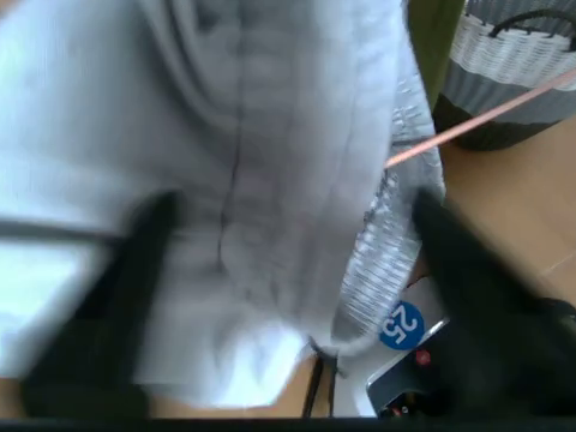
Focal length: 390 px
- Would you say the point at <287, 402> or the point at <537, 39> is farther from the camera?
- The more distant is the point at <287, 402>.
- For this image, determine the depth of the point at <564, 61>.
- The depth is 0.786m.
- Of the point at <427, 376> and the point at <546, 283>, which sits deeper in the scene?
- Farther: the point at <546, 283>
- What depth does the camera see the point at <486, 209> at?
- Approximately 1.110m.
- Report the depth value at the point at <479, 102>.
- It's 0.971m away.
